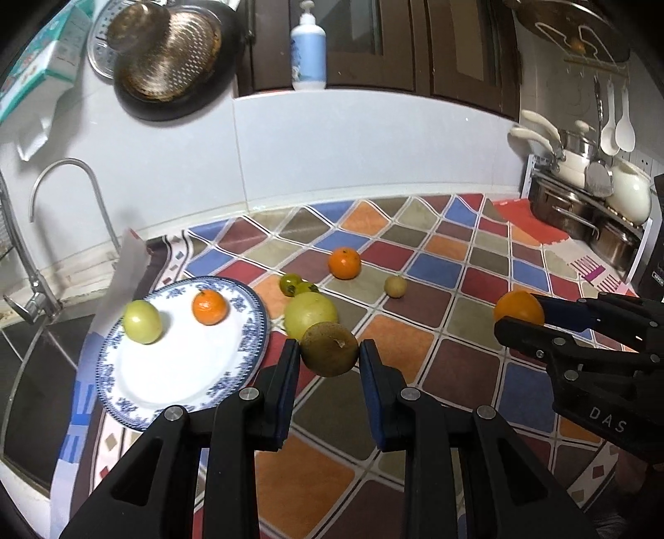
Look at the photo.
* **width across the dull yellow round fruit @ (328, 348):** 3 cm
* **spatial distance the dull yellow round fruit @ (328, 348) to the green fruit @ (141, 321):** 23 cm
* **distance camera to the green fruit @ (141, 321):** 22 cm
